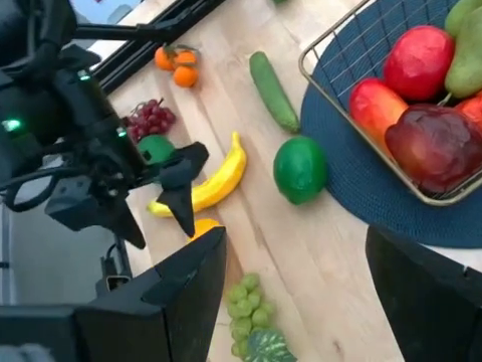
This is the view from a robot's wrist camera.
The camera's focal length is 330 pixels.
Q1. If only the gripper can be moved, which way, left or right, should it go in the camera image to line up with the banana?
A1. left

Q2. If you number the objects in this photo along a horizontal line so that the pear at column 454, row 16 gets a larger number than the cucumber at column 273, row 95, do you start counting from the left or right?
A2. left

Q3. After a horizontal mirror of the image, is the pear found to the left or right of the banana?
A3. left

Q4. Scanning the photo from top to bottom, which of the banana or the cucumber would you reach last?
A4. the banana

